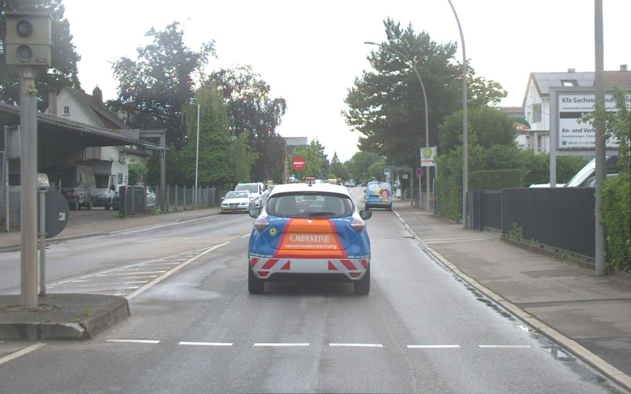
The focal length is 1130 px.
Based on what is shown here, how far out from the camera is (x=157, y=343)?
36.0 feet

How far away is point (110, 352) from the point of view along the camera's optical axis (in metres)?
10.3

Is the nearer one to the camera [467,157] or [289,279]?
[289,279]

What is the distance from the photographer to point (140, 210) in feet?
177

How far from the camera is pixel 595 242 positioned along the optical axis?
19.8 meters

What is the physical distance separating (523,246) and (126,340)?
17.8 m

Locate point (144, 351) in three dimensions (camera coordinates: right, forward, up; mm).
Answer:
(-1562, 10380, -1454)

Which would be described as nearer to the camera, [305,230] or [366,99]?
[305,230]

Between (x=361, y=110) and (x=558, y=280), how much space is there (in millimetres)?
60561

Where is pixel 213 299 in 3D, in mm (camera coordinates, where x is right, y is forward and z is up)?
(-1349, 15202, -1431)

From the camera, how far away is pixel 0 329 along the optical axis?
1059cm

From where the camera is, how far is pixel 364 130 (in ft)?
256

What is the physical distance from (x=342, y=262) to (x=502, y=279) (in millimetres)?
5101

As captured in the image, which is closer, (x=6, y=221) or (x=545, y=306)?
(x=545, y=306)

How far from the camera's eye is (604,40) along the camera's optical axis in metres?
17.5

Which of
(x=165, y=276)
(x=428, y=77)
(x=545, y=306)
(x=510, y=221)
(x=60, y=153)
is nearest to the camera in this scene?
(x=545, y=306)

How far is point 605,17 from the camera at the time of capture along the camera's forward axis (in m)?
17.5

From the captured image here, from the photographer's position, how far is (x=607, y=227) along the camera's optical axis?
17.5 m

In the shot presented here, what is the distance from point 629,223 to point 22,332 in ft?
31.6

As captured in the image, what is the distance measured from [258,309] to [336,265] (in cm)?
120

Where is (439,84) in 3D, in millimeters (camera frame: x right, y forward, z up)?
(8236, 73269, 7002)

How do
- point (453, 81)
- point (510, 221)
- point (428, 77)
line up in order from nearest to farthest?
point (510, 221) < point (428, 77) < point (453, 81)

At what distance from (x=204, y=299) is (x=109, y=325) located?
4070 millimetres
